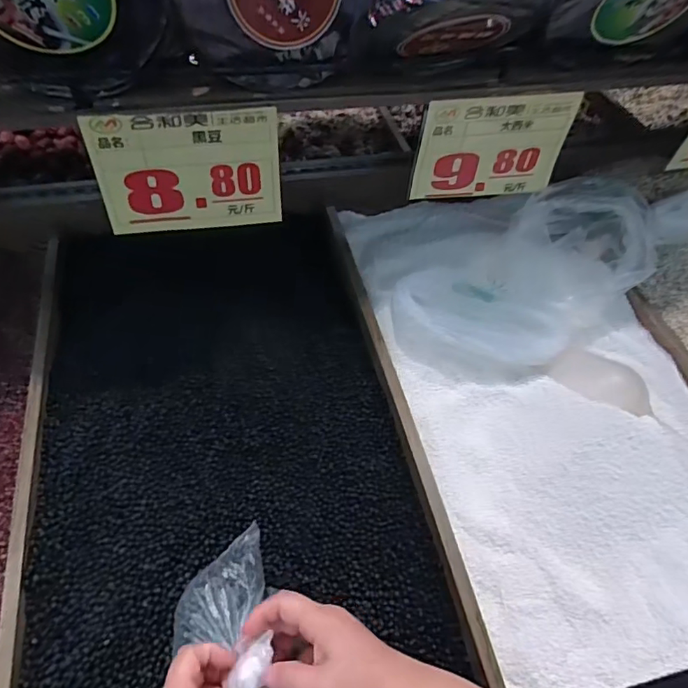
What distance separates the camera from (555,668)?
0.518 metres

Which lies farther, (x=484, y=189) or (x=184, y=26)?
(x=484, y=189)

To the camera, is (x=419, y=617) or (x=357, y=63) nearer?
(x=419, y=617)

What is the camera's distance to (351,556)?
0.575 meters

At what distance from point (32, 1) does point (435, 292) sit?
0.505 metres

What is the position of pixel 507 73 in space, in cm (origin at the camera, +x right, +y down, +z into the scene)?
(20.0, -32.9, 64.6)

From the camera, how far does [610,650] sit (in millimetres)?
525

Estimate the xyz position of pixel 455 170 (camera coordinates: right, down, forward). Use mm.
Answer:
(155, -242, 738)

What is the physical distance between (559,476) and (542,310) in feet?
0.775

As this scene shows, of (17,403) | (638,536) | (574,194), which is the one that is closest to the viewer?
(638,536)

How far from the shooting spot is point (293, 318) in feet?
2.493

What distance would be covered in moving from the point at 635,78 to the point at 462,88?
0.264 metres

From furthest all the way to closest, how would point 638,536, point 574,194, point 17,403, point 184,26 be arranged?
point 574,194 > point 17,403 > point 638,536 > point 184,26

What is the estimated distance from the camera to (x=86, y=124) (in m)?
0.568

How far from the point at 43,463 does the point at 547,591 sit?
0.560 meters

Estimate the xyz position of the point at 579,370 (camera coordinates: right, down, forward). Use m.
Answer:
(0.316, 0.035, 0.711)

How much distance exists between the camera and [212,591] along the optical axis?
18.71 inches

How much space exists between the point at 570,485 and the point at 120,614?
0.493 meters

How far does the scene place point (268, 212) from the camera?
2.280ft

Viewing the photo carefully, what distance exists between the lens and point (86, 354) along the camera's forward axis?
71.5 cm

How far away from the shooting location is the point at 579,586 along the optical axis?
1.843 feet

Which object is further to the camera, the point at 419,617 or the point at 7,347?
the point at 7,347

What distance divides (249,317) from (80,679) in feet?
1.465
